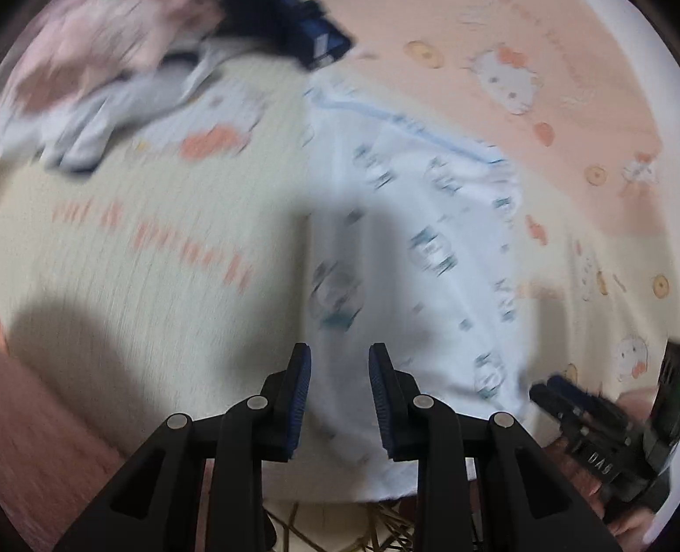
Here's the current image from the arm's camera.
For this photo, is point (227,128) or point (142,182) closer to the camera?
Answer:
point (142,182)
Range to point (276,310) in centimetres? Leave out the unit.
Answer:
12.7
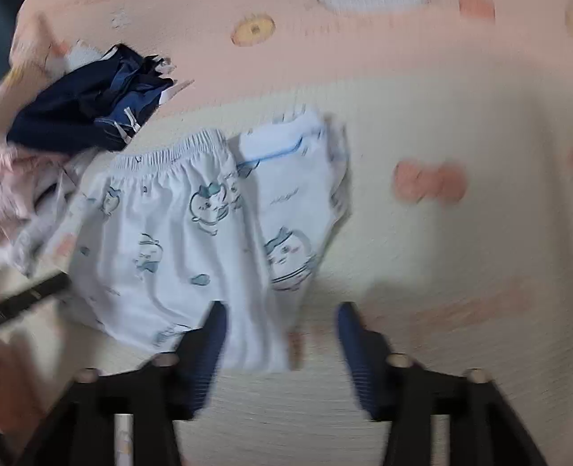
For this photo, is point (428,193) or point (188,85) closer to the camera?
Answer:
point (428,193)
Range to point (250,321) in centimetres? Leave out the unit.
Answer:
16.3
